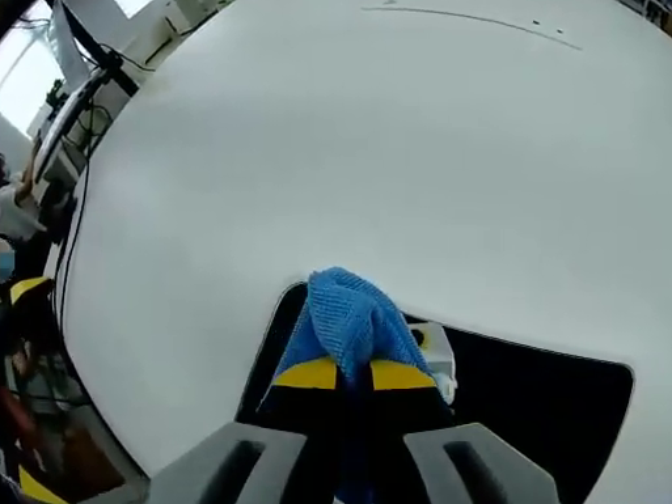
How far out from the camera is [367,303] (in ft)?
0.329

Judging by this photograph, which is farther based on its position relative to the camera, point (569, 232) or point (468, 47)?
point (468, 47)

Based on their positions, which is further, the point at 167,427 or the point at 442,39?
the point at 442,39

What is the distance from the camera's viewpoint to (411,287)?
0.461ft

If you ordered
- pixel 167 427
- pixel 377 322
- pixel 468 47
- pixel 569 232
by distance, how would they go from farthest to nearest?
1. pixel 468 47
2. pixel 167 427
3. pixel 569 232
4. pixel 377 322

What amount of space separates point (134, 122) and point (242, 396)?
0.475 meters

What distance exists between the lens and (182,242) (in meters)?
0.191

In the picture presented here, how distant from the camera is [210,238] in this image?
184 millimetres

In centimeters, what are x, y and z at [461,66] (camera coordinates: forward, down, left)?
(18.4, -16.2, -11.1)

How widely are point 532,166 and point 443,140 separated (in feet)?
0.214

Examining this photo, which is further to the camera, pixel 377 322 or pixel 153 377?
pixel 153 377

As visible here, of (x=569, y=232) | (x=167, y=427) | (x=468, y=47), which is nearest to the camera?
(x=569, y=232)

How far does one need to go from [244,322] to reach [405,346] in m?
0.100

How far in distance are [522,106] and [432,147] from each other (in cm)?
9.4

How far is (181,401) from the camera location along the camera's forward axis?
0.495 feet

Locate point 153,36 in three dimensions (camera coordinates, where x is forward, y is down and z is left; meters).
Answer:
(2.598, -3.343, 2.911)

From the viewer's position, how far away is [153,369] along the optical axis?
0.163 meters

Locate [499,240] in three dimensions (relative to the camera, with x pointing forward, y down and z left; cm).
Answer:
(13.6, -0.6, -9.2)

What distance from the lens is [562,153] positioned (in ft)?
0.456

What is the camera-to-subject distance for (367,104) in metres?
0.190

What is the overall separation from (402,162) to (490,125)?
0.076m

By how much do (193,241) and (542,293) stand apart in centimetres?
23.3

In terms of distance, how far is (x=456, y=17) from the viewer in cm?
21.4
